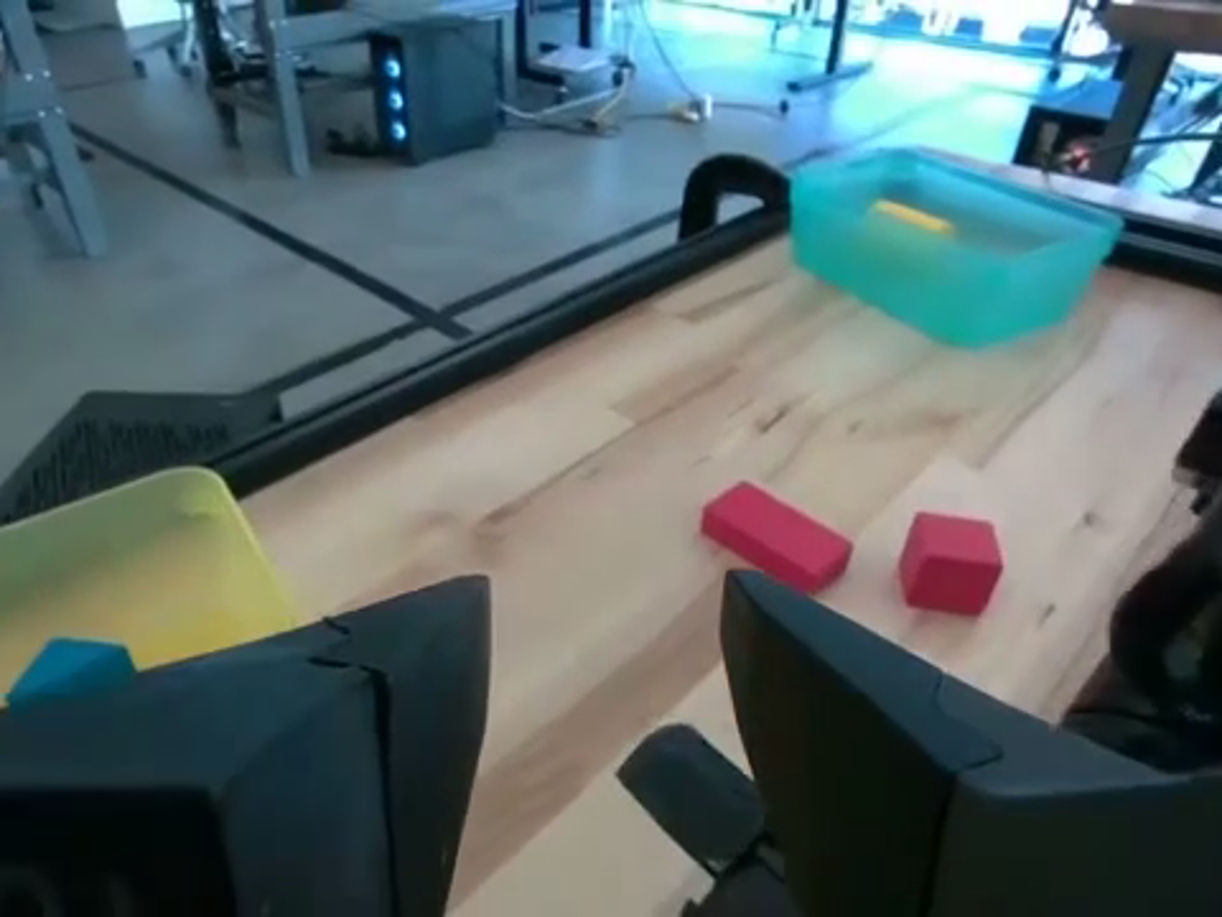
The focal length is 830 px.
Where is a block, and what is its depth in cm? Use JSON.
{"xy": [765, 531], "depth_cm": 36.8}
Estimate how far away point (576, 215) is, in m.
2.95
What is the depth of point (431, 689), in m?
0.07
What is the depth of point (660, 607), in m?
0.35
